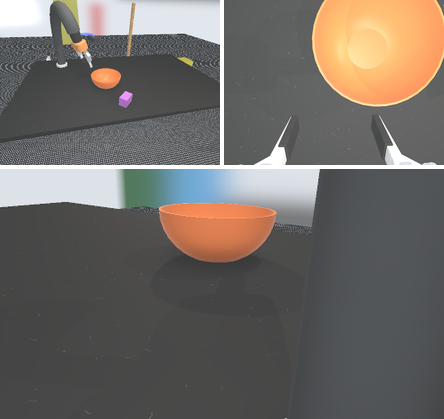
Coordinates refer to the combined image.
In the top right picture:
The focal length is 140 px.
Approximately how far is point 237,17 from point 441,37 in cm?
35.9

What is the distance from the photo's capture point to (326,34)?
0.244 metres

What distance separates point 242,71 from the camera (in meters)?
0.287

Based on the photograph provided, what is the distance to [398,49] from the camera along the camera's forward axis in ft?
0.881

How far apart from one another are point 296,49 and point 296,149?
206 mm

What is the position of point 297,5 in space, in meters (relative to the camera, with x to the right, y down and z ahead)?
(-0.071, -0.149, 0.277)

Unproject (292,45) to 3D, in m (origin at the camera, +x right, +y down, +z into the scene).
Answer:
(-0.083, -0.074, 0.282)

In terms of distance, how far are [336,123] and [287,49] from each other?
0.590 ft

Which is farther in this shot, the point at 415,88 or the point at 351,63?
the point at 351,63

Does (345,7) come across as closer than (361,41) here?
Yes

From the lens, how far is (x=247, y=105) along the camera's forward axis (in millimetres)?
292

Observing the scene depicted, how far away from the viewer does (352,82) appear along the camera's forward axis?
262mm

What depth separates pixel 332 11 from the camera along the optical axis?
0.231m

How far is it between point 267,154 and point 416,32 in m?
0.371

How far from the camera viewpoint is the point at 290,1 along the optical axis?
0.277 meters

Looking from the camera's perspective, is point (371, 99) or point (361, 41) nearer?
point (371, 99)

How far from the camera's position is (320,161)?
11.71 inches
